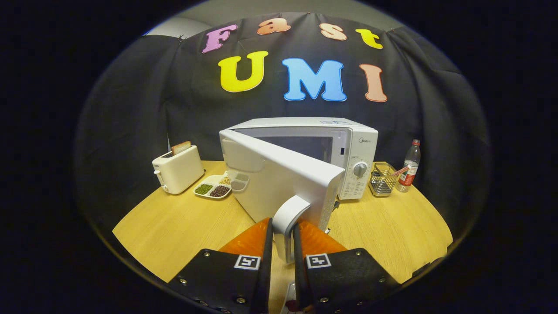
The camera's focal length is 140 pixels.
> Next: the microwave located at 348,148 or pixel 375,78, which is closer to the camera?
microwave located at 348,148
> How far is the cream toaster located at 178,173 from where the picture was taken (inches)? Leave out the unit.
17.3
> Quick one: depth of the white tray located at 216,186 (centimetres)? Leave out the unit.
50.5
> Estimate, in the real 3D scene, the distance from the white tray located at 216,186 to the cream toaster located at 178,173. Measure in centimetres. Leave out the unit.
16.7
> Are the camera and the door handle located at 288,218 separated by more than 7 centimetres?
Yes.
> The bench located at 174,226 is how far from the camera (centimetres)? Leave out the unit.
28.4
